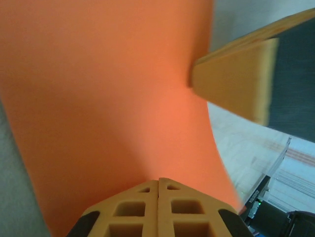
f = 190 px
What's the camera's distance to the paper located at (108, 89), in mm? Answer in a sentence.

The paper located at (108, 89) lies at roughly 71 mm from the camera.

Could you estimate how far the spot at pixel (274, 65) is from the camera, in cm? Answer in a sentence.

The spot at pixel (274, 65) appears at a camera distance of 7.4 cm.

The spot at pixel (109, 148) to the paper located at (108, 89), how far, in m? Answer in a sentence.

From the spot at pixel (109, 148) to the paper located at (108, 89) it is 0.025 m.

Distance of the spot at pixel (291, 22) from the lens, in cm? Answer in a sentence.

Measured from the camera, the spot at pixel (291, 22) is 8.3 cm away.

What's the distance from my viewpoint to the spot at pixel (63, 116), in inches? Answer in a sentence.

The spot at pixel (63, 116) sits 2.4 in from the camera.

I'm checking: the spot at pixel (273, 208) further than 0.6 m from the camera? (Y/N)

N

